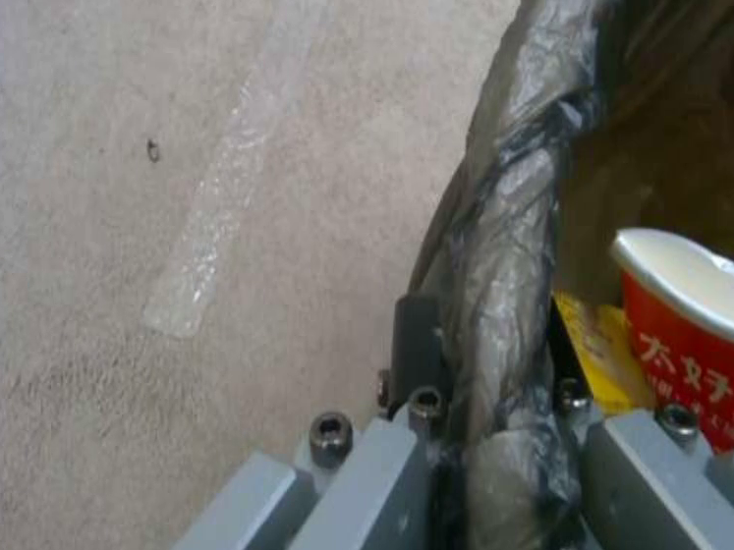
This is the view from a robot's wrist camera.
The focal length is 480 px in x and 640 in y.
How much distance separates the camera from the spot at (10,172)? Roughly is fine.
Roughly 17 inches.
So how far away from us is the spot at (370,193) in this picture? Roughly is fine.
Roughly 16 inches.
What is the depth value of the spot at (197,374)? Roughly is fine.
Roughly 15 inches.
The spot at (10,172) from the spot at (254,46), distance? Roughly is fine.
Roughly 9 inches.
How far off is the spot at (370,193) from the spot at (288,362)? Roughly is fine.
Roughly 5 inches.
